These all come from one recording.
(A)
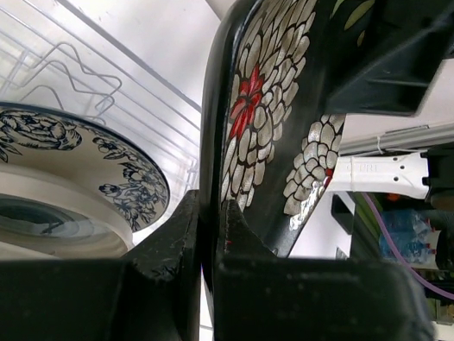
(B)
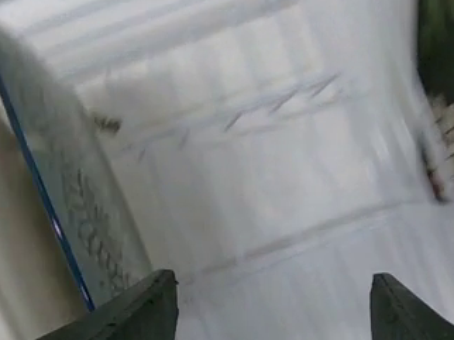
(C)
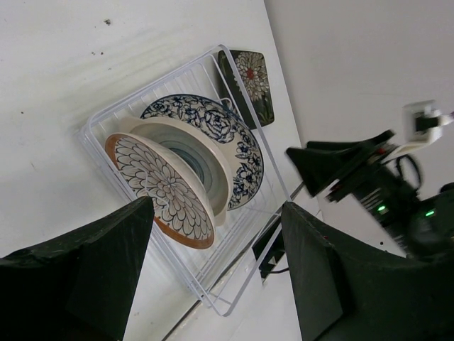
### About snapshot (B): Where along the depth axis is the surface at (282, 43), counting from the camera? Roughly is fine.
405 mm

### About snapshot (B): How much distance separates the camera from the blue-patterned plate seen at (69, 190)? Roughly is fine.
192 mm

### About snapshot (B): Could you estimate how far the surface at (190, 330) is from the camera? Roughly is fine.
387 mm

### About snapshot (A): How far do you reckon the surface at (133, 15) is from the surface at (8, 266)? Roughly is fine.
598 mm

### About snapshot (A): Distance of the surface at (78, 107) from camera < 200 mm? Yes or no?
No

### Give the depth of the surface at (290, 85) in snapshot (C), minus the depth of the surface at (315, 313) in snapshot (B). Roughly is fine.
508 mm

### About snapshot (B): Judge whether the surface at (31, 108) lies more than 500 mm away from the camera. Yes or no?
No

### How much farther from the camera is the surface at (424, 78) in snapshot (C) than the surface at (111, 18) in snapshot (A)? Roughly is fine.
151 mm

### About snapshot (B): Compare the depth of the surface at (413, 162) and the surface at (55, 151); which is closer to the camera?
The surface at (55, 151)

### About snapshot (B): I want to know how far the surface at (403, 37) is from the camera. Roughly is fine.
401 mm

